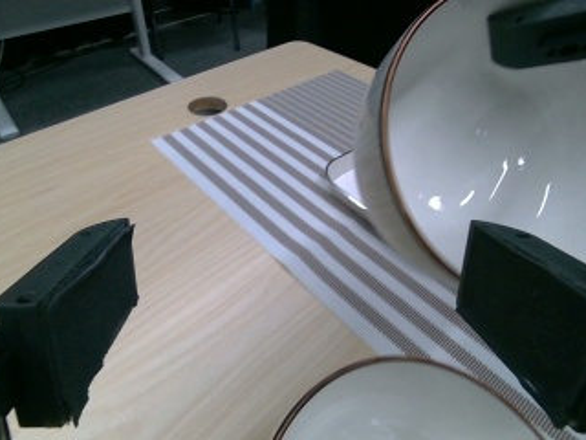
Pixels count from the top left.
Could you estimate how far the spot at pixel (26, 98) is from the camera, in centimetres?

174

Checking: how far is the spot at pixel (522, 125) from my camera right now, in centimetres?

20

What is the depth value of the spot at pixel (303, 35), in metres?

1.71

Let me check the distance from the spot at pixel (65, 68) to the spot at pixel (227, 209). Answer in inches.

83

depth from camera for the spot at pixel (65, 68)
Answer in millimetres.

1969

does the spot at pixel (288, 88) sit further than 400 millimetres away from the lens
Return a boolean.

true

